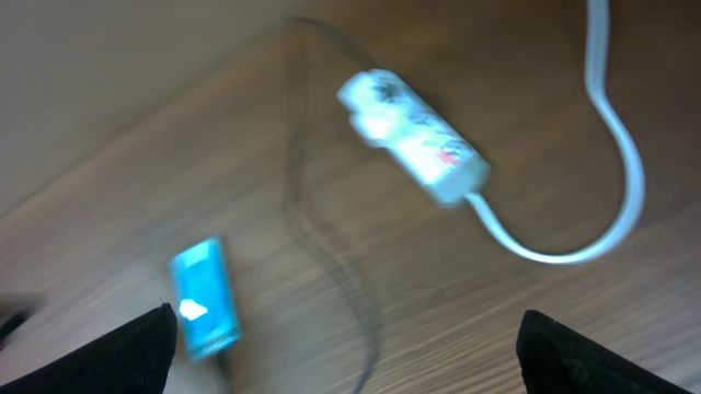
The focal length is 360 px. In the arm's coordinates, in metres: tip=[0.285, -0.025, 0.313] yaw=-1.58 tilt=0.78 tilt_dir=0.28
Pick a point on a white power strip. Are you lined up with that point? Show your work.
White power strip: at (398, 124)
Going straight down, the gripper lands at: (428, 313)
Error right in the picture: about -0.018 m
Error up in the picture: about 0.208 m
Picture right, in the arm's axes = (cos(yaw), sin(yaw)) = (cos(-1.58), sin(-1.58)) = (-0.009, -1.000)
Picture up, in the arm's axes = (-sin(yaw), cos(yaw)) = (1.000, -0.009)
Move = error right * picture right + error up * picture up = -0.018 * (-0.009, -1.000) + 0.208 * (1.000, -0.009) = (0.208, 0.016) m
Goal = tip + move = (0.285, -0.025) + (0.208, 0.016) = (0.493, -0.009) m
Length of the move = sqrt(0.208^2 + 0.016^2) = 0.209 m
Lined up (within 0.02 m)? 0.209 >= 0.02, so no
